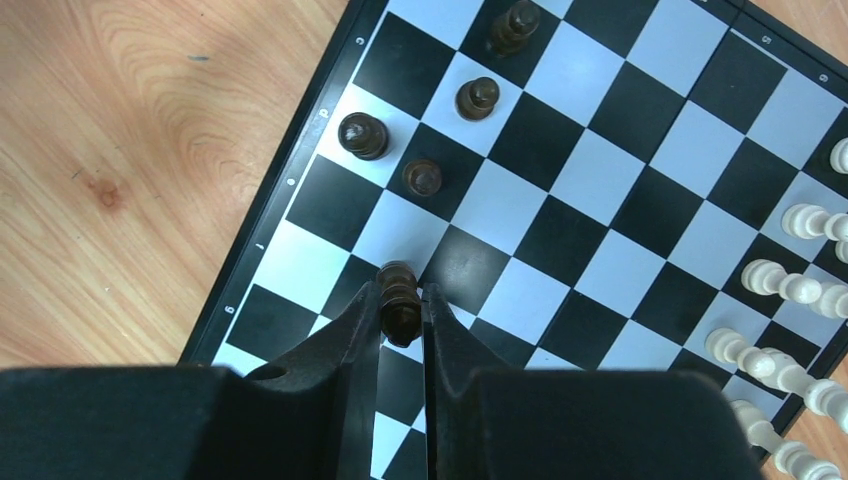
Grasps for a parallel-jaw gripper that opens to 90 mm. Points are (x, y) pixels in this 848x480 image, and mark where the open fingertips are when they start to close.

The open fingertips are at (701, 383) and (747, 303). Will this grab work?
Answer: Yes

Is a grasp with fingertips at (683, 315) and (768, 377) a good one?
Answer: No

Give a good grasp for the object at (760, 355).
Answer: [[707, 375], [747, 313]]

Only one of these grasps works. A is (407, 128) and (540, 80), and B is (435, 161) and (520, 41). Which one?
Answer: A

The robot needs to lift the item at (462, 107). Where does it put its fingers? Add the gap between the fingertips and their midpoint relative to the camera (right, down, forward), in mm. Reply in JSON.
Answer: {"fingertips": [[449, 63], [497, 143]], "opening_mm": 37, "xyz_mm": [21, -53, 171]}

